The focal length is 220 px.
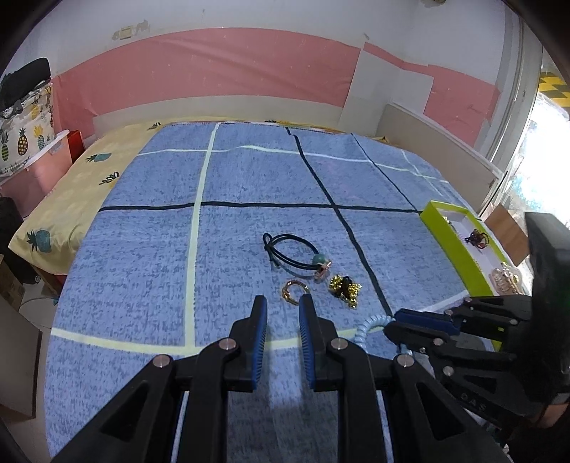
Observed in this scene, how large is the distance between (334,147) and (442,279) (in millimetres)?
322

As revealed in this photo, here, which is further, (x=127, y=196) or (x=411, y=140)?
(x=411, y=140)

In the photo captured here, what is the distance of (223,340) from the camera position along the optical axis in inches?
3.11

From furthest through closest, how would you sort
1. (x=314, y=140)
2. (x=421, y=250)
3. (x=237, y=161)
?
1. (x=314, y=140)
2. (x=237, y=161)
3. (x=421, y=250)

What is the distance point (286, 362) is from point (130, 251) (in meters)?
0.16

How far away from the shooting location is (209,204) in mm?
228

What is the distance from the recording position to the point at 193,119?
1.10m

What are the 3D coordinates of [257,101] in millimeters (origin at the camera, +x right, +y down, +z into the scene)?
(-145, -872, 1121)

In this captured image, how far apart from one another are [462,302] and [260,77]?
1374 mm

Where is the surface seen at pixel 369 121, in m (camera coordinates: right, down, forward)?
(0.627, -0.874, 1.285)

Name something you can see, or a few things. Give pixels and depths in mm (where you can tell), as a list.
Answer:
- hair tie (369, 326)
- bead charm (319, 259): 186 mm
- gold ring (294, 287)

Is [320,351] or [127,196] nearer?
[320,351]

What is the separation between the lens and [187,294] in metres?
0.15

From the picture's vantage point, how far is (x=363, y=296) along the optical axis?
0.585 feet

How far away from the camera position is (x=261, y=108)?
45.57 inches

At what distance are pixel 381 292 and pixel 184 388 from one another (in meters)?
0.18

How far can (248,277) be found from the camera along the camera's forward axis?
174 millimetres

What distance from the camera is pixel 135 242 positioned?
0.577ft
